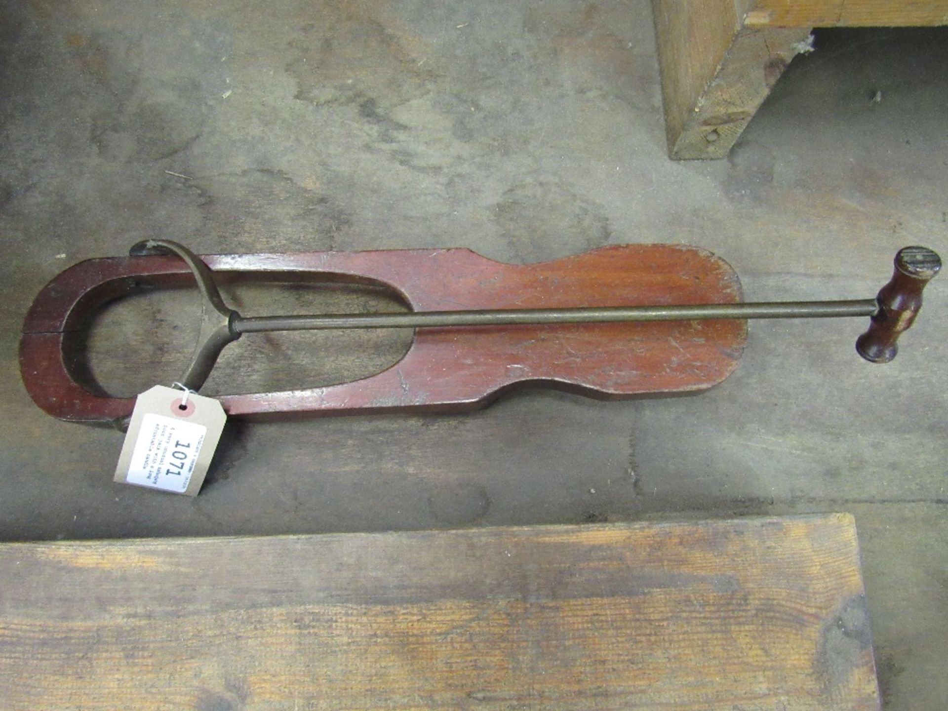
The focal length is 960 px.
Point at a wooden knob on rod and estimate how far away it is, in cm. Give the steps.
Position in the image: (898, 302)
Edges: (869, 360), (926, 248)
Size in pixels = sqrt((926 - 869)^2 + (360 - 248)^2) = 126 px
True size: about 10.0 cm
Depth = focal length * true size / size in pixels = 960 * 10.0 / 126 = 76.2 cm
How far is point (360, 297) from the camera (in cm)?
89.6
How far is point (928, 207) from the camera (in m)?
0.948
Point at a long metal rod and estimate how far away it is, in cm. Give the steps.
Position in the image: (562, 318)
Edges: (230, 327), (875, 308)
Size in pixels = sqrt((875 - 230)^2 + (327 - 308)^2) = 645 px
True size: about 52.4 cm
Depth = focal length * true size / size in pixels = 960 * 52.4 / 645 = 78.0 cm
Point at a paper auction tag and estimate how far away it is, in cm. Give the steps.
Position in the image: (171, 441)
Edges: (138, 486), (201, 396)
Size in pixels = sqrt((201 - 138)^2 + (486 - 396)^2) = 110 px
True size: about 9.0 cm
Depth = focal length * true size / size in pixels = 960 * 9.0 / 110 = 78.5 cm
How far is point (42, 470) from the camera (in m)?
0.852
